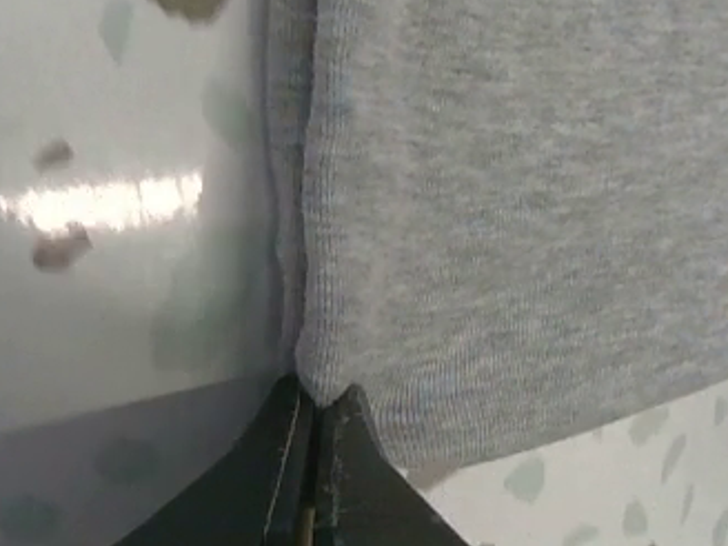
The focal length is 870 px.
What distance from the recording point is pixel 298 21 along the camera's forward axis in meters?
0.13

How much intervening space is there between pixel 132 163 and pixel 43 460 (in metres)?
0.05

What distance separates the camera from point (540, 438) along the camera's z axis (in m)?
0.18

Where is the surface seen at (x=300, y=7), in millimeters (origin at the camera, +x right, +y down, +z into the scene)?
(-10, -41, 132)

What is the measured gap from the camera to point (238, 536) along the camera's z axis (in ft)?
0.27

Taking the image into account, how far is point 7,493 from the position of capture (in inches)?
4.92

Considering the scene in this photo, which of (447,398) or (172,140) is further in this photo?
(447,398)

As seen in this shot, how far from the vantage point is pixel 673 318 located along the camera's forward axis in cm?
19.9

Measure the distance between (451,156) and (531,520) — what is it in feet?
0.33

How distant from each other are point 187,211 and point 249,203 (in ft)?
0.04

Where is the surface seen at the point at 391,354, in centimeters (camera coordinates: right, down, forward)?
(0.5, 1.4, 15.3)

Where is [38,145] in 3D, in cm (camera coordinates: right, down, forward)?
(-4.3, -1.7, 11.5)

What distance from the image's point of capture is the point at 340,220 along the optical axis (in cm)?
14.0

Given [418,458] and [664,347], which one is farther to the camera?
[664,347]

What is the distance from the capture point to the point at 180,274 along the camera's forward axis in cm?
13.3

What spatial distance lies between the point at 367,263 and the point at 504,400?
4.6cm

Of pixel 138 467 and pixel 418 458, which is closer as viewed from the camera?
pixel 138 467

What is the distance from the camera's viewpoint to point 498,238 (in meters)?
0.16

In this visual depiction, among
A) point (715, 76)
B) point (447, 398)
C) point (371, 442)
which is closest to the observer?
point (371, 442)

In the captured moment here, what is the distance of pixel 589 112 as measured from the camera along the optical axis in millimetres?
169

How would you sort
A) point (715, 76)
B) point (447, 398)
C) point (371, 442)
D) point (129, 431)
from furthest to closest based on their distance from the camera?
point (715, 76), point (447, 398), point (129, 431), point (371, 442)

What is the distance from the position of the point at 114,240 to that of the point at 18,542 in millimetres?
47
